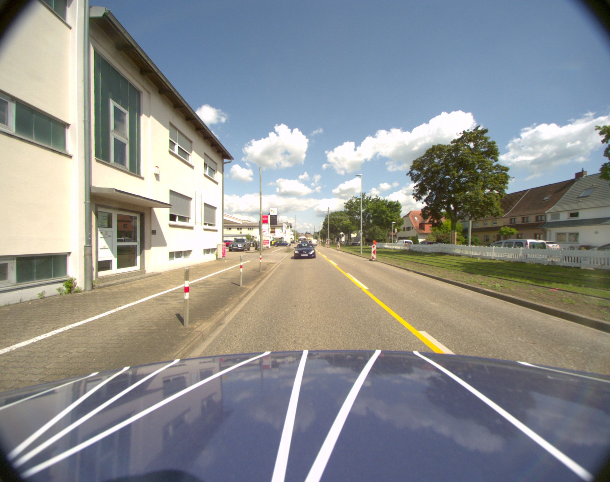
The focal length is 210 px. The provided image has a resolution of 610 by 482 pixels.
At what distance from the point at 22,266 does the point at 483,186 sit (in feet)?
92.4

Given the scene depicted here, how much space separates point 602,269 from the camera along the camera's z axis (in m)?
10.7

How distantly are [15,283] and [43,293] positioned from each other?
1.76ft

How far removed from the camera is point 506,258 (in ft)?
51.7

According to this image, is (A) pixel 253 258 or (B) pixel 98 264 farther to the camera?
(A) pixel 253 258

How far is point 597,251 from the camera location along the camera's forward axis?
11443mm

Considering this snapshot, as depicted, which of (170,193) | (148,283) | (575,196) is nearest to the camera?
(148,283)

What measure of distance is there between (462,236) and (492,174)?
22.7 meters

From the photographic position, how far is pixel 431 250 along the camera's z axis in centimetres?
2506

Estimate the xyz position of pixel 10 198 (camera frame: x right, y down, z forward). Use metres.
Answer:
(-5.94, -0.91, 4.30)

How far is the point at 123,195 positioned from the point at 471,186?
2527 cm

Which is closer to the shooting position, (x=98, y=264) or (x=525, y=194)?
(x=98, y=264)

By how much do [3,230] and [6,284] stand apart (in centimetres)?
106

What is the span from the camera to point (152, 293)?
6101mm

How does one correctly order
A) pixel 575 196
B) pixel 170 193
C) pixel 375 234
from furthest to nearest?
pixel 375 234
pixel 575 196
pixel 170 193

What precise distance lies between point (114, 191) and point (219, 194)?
27.2 feet

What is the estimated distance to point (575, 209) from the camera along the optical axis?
85.5 ft

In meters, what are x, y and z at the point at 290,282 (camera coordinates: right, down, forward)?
(-0.65, 1.54, 8.56)

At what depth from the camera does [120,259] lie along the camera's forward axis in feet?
26.2

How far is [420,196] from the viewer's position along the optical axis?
2679cm

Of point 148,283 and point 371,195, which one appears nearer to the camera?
point 148,283

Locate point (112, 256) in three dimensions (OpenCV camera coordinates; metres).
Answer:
(-6.13, 0.43, 6.78)

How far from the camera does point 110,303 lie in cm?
515
